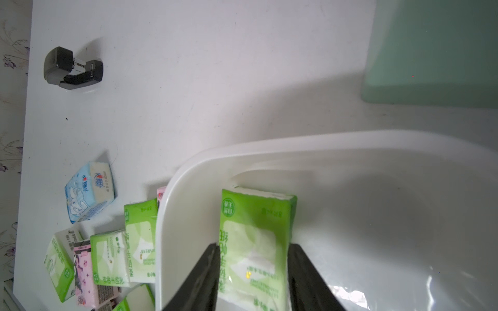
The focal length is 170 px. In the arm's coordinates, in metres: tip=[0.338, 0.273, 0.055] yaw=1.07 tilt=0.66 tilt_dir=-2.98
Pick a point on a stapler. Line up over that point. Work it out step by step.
Stapler: at (68, 72)
Spot straight below the gripper: (254, 249)
Error right in the picture ≈ -0.277 m
Error up in the picture ≈ 0.156 m
Picture right, in the arm's axes = (cos(yaw), sin(yaw)) = (cos(1.07), sin(1.07)) = (0.480, 0.877)
Picture up, in the arm's axes = (-sin(yaw), cos(yaw)) = (-0.877, 0.480)
Move = error right × picture right + error up × picture up = -0.277 × (0.480, 0.877) + 0.156 × (-0.877, 0.480) = (-0.270, -0.168) m
New position = tip + move = (0.338, 0.273) + (-0.270, -0.168) = (0.068, 0.105) m
Length of the move = √((-0.270)² + (-0.168)²) = 0.318 m
Lined up already (within 0.02 m)? 0.318 ≥ 0.02, so no
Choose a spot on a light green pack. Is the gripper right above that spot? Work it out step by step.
Light green pack: at (140, 213)
Spot straight below the gripper: (254, 249)
Error right in the picture ≈ -0.126 m
Error up in the picture ≈ 0.001 m
Picture right, in the arm's axes = (cos(yaw), sin(yaw)) = (cos(1.07), sin(1.07)) = (0.480, 0.877)
Picture up, in the arm's axes = (-sin(yaw), cos(yaw)) = (-0.877, 0.480)
Move = error right × picture right + error up × picture up = -0.126 × (0.480, 0.877) + 0.001 × (-0.877, 0.480) = (-0.061, -0.110) m
New position = tip + move = (0.338, 0.273) + (-0.061, -0.110) = (0.277, 0.163) m
Length of the move = √((-0.061)² + (-0.110)²) = 0.126 m
Lined up (within 0.02 m)? 0.126 ≥ 0.02, so no
